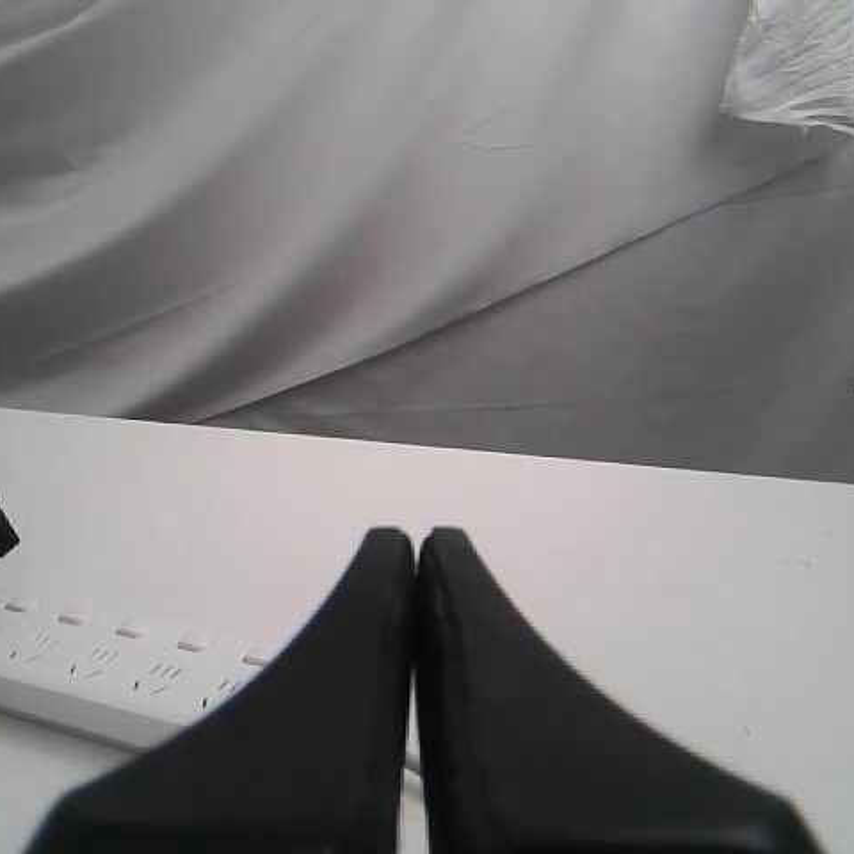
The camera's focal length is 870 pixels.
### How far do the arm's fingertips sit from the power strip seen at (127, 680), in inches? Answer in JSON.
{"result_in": 14.8}

